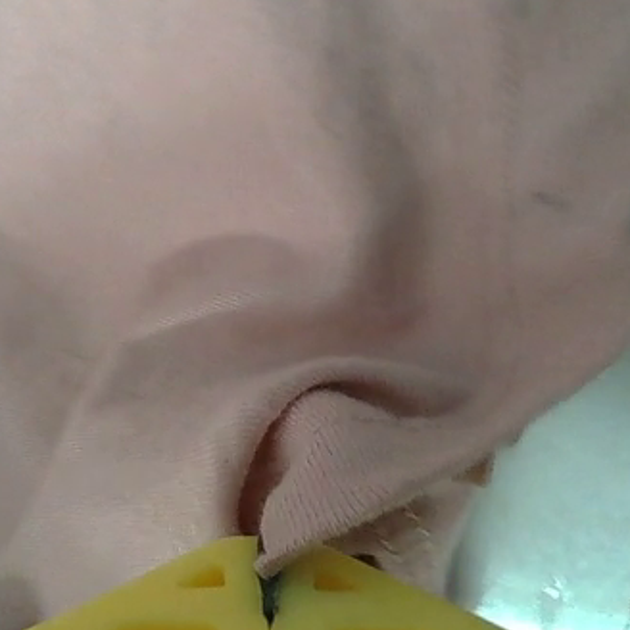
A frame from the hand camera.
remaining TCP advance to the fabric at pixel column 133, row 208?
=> about 3.1 inches
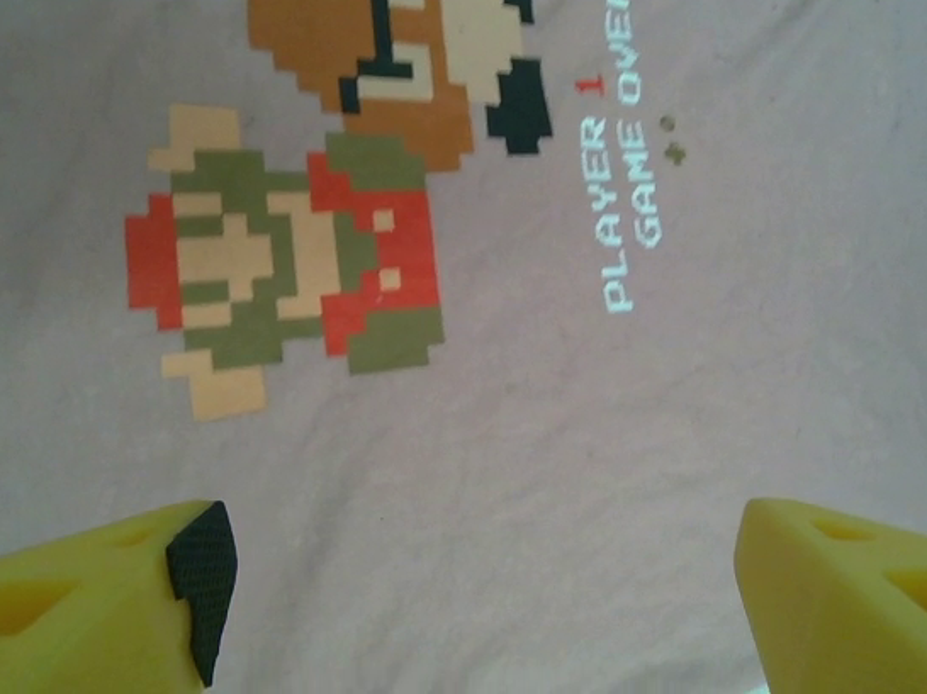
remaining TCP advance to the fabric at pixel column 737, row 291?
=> about 7.7 inches
